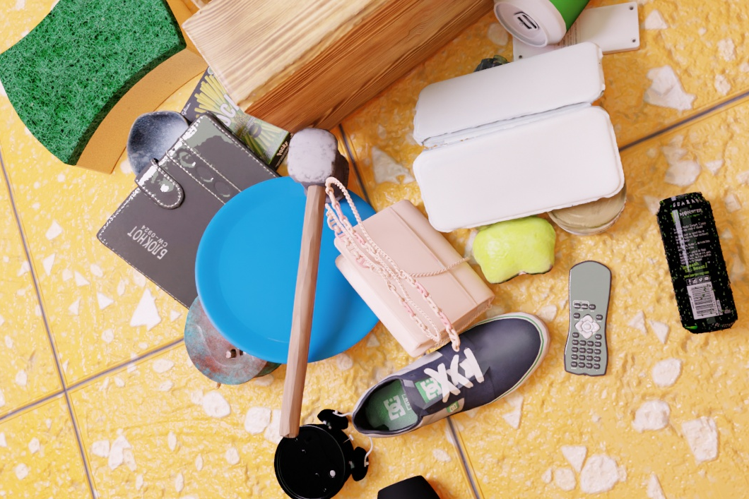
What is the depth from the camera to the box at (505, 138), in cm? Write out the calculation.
Edges: (412, 166), (611, 122)
Physical size across the view ≈ 21.1 cm
Size in the image = √((611 − 412)² + (166 − 122)²) = 204 px
Focal length ≈ 650 px
Distance from the camera = focal length × physical size ÷ size in the image = 650 × 21.1 ÷ 204 = 67.2 cm
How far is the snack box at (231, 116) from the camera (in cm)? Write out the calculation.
Edges: (193, 89), (282, 161)
Physical size across the view ≈ 14.5 cm
Size in the image = √((282 − 193)² + (161 − 89)²) = 114 px
Distance from the camera = focal length × physical size ÷ size in the image = 650 × 14.5 ÷ 114 = 82.7 cm
